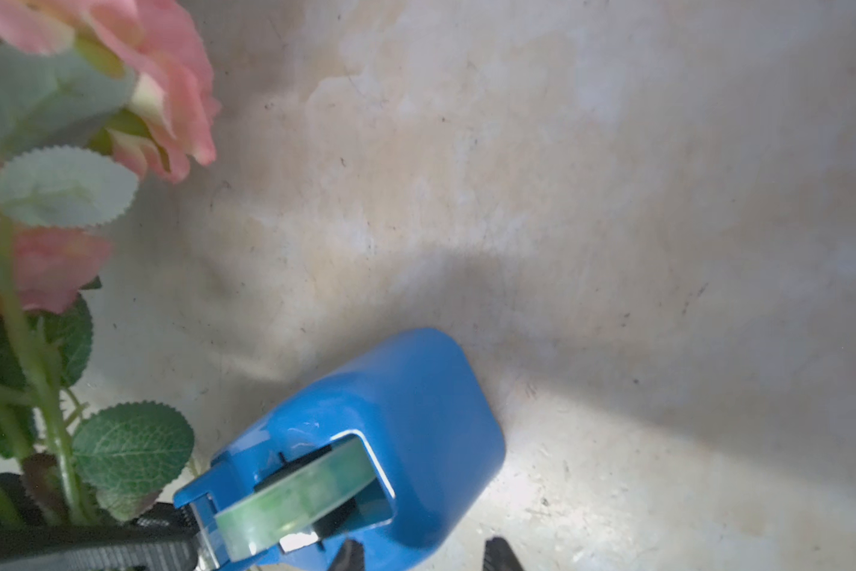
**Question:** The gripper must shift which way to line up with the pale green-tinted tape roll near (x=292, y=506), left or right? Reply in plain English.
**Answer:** With the gripper as reference, the pale green-tinted tape roll near (x=292, y=506) sits to the left.

